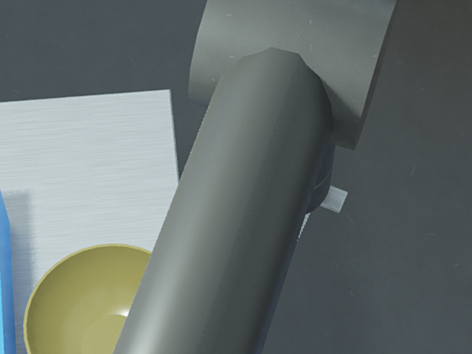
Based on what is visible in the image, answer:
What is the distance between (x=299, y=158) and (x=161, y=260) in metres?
0.10

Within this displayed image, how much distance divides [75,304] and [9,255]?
0.09 metres

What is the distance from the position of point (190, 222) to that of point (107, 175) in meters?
0.83

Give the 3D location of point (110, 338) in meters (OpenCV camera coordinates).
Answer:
(-0.134, 0.173, 1.461)

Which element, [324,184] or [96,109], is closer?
[324,184]

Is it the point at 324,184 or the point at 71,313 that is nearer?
the point at 324,184

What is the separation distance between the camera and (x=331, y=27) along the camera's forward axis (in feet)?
2.62

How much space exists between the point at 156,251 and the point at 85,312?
747mm

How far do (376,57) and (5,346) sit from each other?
67.7 centimetres

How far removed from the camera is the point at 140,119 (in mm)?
1590

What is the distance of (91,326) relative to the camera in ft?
4.81

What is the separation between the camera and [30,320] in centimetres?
140.9

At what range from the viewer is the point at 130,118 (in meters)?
1.59

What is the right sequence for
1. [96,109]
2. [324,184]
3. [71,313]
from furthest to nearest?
[96,109] > [71,313] > [324,184]

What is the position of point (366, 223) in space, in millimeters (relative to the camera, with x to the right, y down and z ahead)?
(240, 86, 2510)

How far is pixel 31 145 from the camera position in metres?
1.57

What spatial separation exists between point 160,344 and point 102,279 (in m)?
0.79

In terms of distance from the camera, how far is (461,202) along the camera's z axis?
8.316 feet

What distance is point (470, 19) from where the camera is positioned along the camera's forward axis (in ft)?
8.93

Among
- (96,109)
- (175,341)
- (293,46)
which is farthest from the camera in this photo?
(96,109)

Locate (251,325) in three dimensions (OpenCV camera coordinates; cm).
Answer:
(0.8, 7.8, 71.6)

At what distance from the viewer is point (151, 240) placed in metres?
1.52

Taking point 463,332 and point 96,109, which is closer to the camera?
point 96,109
